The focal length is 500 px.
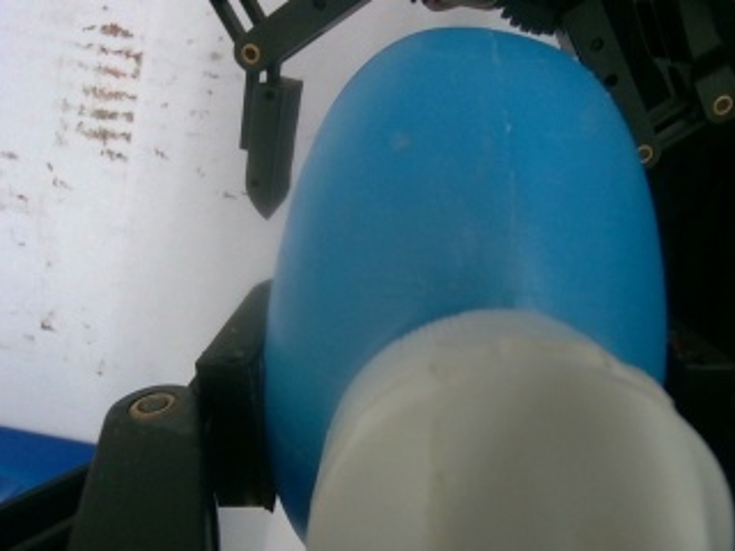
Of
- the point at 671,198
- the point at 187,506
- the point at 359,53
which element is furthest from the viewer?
the point at 671,198

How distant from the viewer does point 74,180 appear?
29.6 cm

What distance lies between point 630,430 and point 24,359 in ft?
1.199

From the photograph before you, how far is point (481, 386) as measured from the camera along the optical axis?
60 mm

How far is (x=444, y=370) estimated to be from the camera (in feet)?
0.202

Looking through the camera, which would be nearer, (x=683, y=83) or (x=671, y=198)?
(x=683, y=83)

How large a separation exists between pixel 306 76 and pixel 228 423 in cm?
23.5

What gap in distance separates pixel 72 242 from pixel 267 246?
11.7 cm

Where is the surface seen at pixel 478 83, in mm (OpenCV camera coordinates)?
(19, -32, 83)

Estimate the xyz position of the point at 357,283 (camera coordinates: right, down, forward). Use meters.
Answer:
(-0.002, 0.001, 0.079)

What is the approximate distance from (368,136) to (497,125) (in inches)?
0.84

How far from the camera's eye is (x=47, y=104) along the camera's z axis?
11.25 inches

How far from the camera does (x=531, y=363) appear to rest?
6.1cm

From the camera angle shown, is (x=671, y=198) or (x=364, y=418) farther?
(x=671, y=198)

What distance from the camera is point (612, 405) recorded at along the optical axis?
0.059m

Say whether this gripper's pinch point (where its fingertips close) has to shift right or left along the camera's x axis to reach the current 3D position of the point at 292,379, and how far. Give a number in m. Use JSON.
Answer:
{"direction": "left", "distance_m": 0.028}

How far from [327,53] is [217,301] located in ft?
0.526

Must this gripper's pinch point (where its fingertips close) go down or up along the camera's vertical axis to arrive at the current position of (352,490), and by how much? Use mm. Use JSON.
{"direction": "down", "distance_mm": 19}

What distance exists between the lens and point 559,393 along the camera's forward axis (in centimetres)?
6.0

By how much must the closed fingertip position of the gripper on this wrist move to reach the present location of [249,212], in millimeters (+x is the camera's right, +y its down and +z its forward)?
(-85, -44, 186)

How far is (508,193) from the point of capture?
0.249 ft

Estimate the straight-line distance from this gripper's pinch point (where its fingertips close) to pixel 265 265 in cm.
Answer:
20.9

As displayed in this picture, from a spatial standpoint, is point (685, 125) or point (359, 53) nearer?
point (685, 125)

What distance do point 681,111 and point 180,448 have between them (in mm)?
150

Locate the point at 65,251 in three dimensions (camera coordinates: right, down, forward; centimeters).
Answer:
(-18.2, -1.5, 30.6)

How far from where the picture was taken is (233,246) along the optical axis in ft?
0.996

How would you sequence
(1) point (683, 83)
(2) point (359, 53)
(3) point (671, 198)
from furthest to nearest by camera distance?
(3) point (671, 198) > (2) point (359, 53) > (1) point (683, 83)
